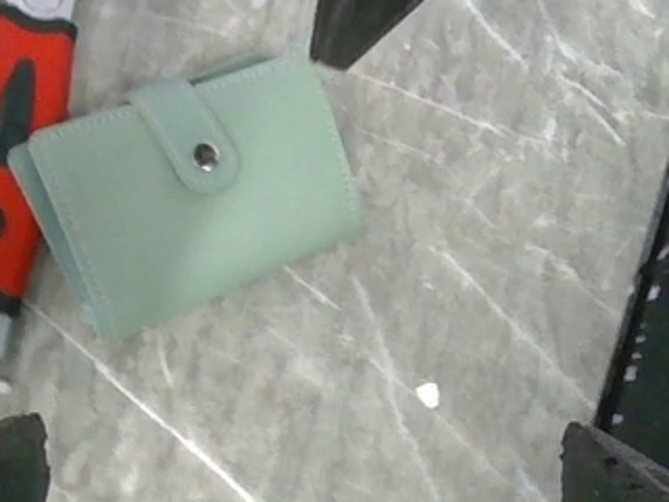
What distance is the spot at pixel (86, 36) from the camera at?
34.9 centimetres.

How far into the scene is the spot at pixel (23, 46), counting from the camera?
32.5 centimetres.

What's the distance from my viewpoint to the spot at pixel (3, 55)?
32.3 centimetres.

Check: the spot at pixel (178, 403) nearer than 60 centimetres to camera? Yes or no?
Yes.

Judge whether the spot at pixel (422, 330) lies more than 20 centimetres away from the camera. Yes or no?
Yes.

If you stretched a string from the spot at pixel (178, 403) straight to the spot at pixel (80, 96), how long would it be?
12.0 centimetres.

